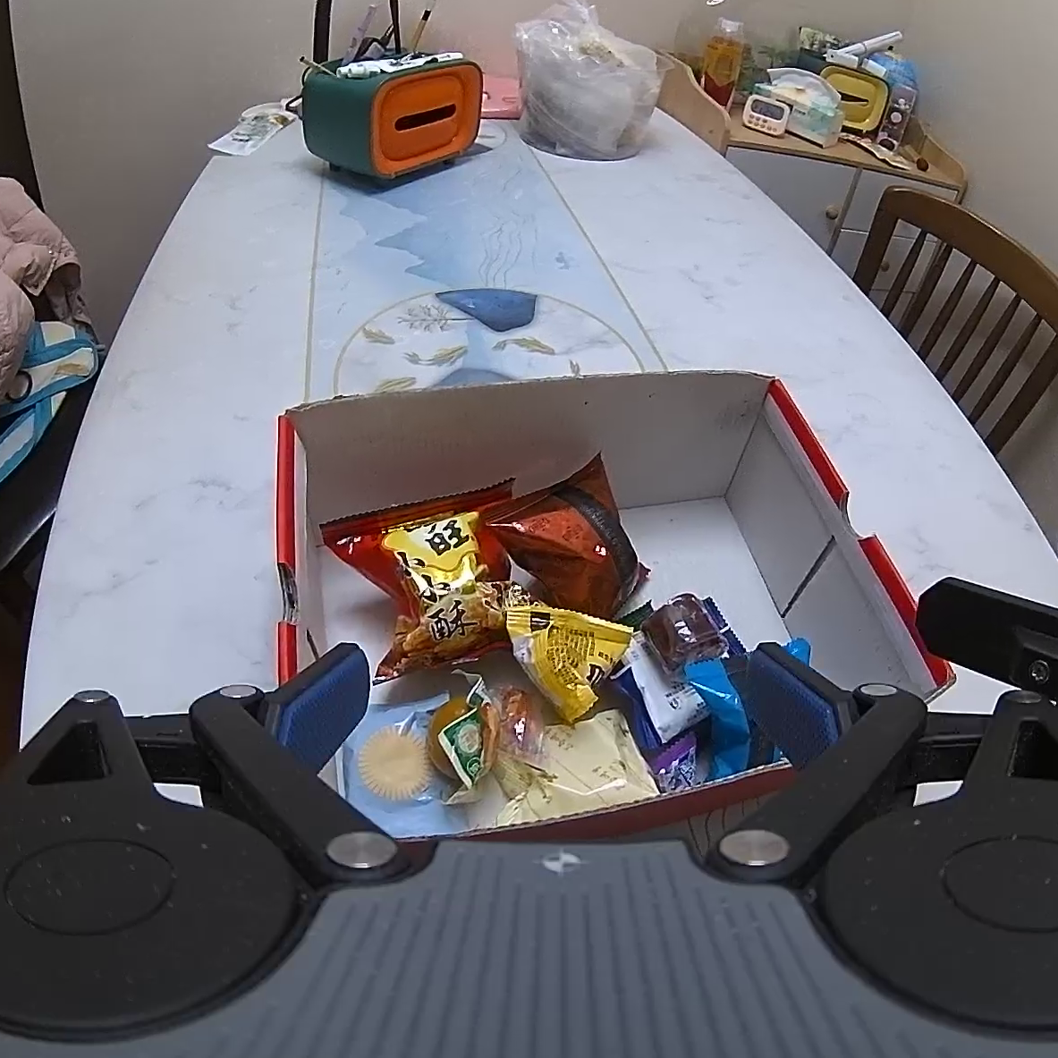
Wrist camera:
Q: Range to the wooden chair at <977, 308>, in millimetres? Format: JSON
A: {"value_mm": 1020}
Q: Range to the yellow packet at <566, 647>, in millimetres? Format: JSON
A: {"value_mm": 310}
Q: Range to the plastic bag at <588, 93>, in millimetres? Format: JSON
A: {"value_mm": 792}
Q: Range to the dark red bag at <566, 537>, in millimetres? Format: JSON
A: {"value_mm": 335}
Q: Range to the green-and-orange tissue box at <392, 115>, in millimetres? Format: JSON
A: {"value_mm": 664}
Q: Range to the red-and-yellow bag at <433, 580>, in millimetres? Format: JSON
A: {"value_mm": 313}
